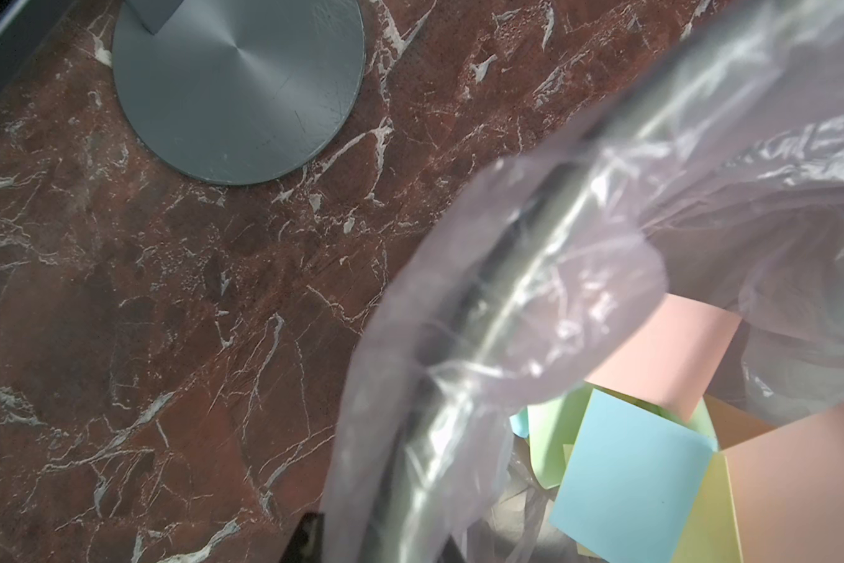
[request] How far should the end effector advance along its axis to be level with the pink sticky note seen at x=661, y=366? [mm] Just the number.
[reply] 102
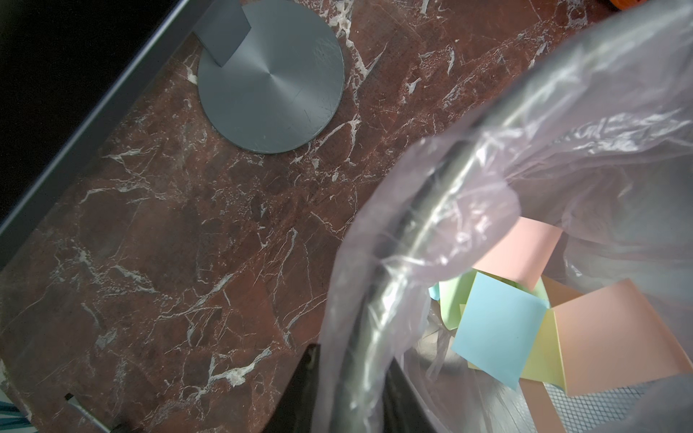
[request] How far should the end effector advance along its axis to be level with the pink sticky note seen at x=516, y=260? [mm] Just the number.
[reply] 102
